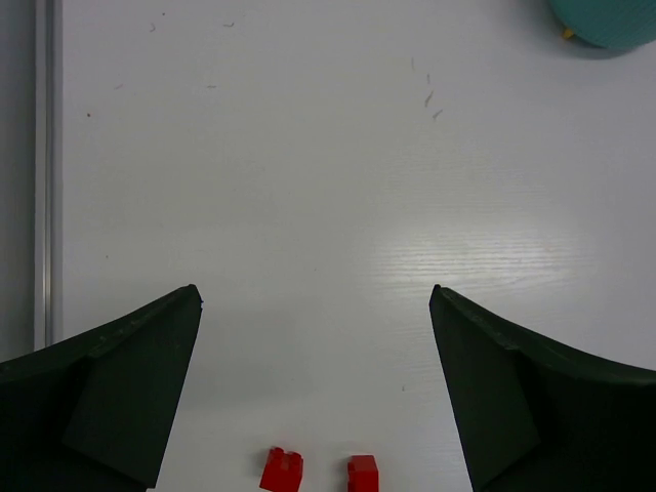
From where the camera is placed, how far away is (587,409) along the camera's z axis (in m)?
0.06

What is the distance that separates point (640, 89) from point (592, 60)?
0.180 ft

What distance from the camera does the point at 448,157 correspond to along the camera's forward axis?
38.5 centimetres

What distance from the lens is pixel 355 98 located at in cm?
38.7

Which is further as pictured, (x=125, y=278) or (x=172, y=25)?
(x=172, y=25)

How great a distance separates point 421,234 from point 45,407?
337 millimetres

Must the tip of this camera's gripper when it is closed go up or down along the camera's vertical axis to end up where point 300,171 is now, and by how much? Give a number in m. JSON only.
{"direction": "up", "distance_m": 0.089}

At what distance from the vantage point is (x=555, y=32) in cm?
40.2

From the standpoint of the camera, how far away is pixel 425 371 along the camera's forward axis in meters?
0.36

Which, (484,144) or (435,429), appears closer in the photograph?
(435,429)

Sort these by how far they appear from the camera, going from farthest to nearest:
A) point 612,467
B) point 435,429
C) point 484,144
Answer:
point 484,144 → point 435,429 → point 612,467

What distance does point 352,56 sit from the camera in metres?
0.39

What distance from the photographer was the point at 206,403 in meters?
0.35

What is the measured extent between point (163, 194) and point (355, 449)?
290 mm

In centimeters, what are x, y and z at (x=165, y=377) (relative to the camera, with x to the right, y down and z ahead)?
(-4.9, 3.9, 11.9)

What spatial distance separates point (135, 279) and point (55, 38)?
0.812 ft

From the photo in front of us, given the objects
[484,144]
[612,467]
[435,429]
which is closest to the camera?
[612,467]

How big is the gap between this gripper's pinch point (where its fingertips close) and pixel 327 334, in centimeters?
22.4

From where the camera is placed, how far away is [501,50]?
398 mm

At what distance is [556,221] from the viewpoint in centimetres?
38.2

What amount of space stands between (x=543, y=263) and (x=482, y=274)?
2.39 inches

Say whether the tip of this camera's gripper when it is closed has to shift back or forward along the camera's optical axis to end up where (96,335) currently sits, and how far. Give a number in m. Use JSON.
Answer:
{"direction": "back", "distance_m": 0.053}

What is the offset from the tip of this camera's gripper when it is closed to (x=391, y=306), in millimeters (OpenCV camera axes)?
(61, 37, 219)

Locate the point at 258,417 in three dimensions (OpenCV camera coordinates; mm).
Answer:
(-65, 152, 355)

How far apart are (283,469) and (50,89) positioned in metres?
0.41

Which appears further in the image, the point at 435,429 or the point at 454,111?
the point at 454,111

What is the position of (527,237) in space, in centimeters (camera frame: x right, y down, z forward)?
(18.6, -0.9, 37.9)
